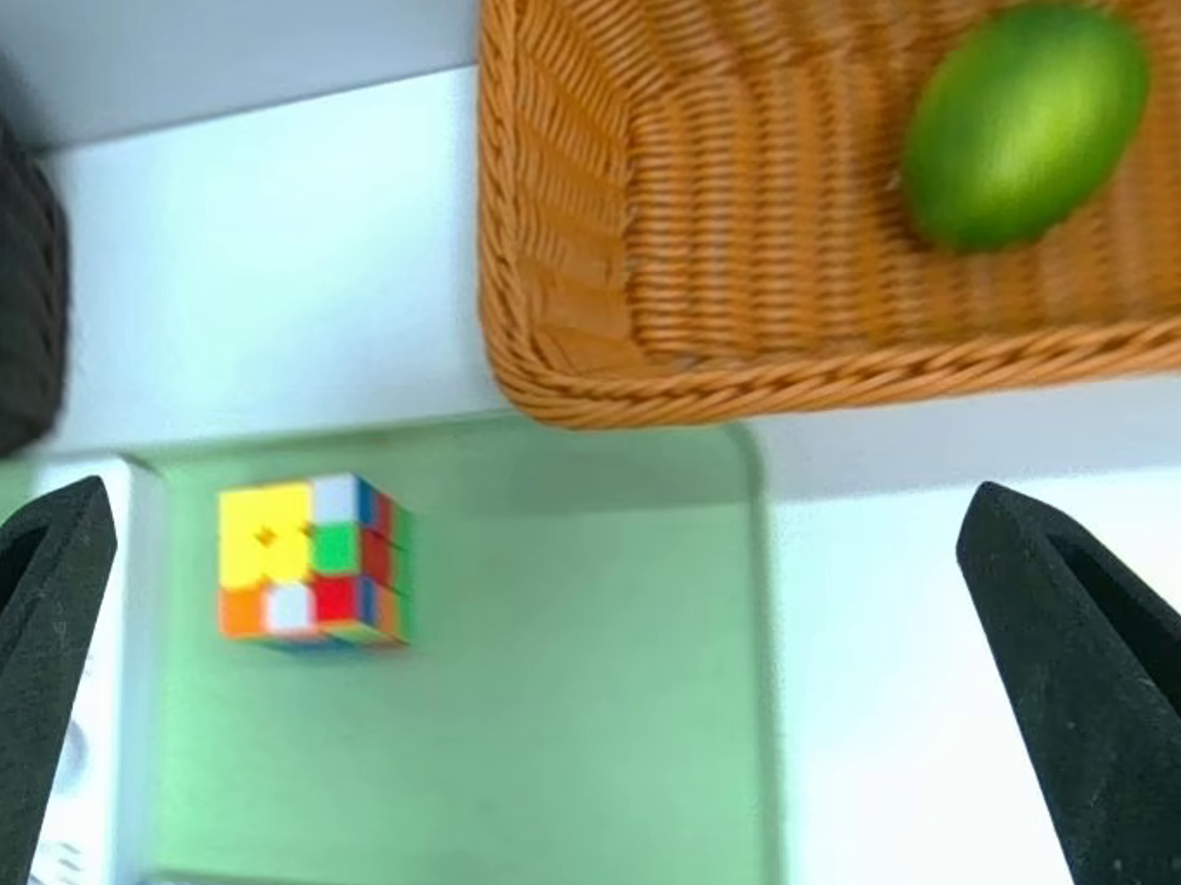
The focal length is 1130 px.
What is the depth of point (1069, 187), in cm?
35.0
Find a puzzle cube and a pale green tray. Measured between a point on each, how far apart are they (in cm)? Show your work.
Puzzle cube: at (314, 534), depth: about 41.0 cm
Pale green tray: at (522, 768), depth: about 42.8 cm
Gap in the image plane: about 11.7 cm
Depth gap = 42.8 - 41.0 = 1.8 cm
Total distance = sqrt(gap in the image plane^2 + depth gap^2) = sqrt(11.7^2 + 1.8^2) = 11.8 cm
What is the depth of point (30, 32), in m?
0.47
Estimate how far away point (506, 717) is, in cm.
43.3
